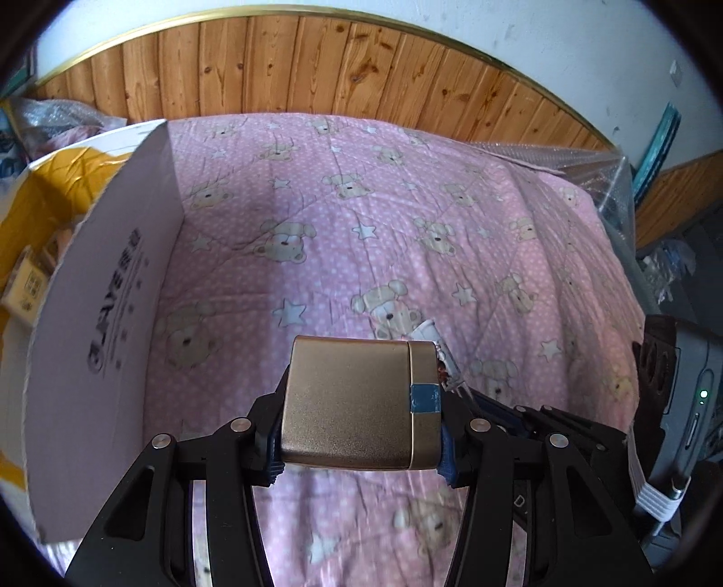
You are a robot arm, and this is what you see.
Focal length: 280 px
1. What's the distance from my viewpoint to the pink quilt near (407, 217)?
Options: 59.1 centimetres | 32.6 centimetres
32.6 centimetres
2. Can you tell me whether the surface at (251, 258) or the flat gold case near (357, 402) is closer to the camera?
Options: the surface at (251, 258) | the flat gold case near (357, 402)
the flat gold case near (357, 402)
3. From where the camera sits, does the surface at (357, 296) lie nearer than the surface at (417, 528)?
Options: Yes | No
No
